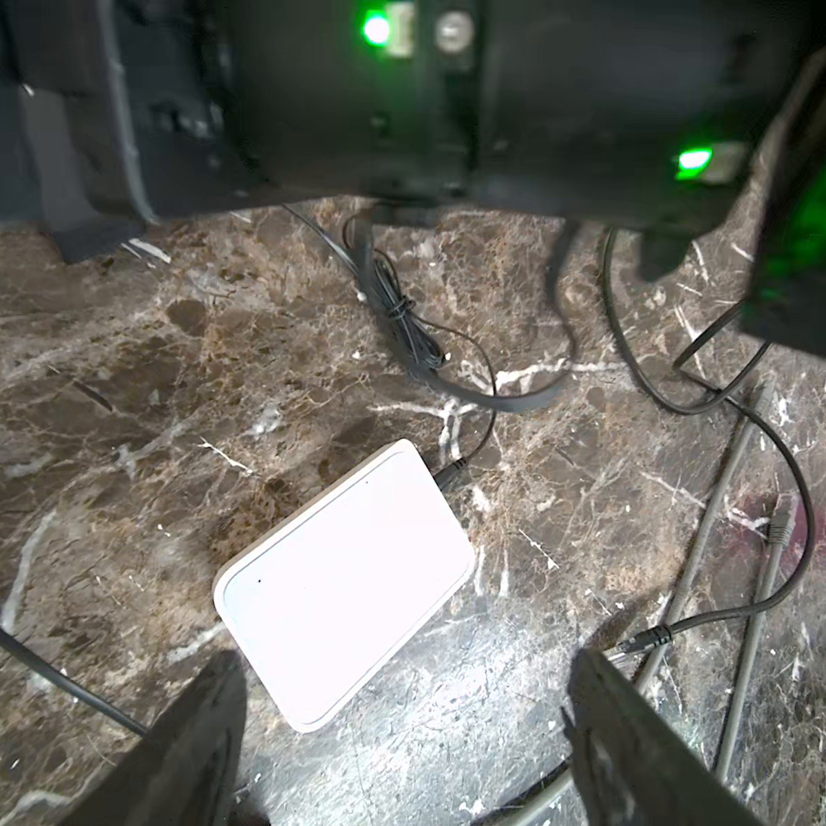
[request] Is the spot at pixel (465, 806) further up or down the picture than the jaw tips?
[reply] down
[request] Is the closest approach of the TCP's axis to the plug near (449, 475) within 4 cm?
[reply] no
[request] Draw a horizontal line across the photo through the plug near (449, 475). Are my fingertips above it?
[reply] no
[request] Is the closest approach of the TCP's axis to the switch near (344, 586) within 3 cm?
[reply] no
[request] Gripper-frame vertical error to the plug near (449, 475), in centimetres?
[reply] down by 4.9 cm
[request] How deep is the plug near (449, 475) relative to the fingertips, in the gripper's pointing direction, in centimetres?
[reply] 14.2 cm
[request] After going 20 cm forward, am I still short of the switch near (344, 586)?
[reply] no
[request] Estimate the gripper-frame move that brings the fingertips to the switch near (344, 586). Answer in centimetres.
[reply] left by 2.5 cm / down by 6.3 cm / forward by 8.5 cm
